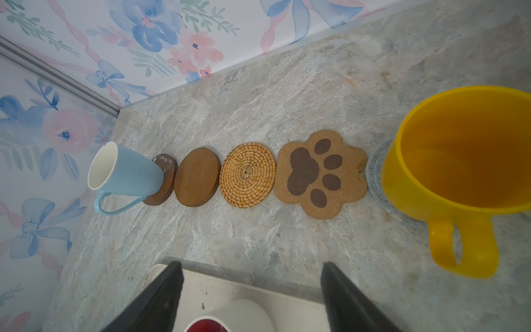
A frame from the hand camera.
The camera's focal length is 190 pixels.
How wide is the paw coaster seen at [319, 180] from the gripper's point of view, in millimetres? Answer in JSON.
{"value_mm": 111}
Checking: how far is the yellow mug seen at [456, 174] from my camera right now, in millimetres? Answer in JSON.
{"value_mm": 189}
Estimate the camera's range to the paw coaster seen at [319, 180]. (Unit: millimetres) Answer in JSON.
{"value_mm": 252}
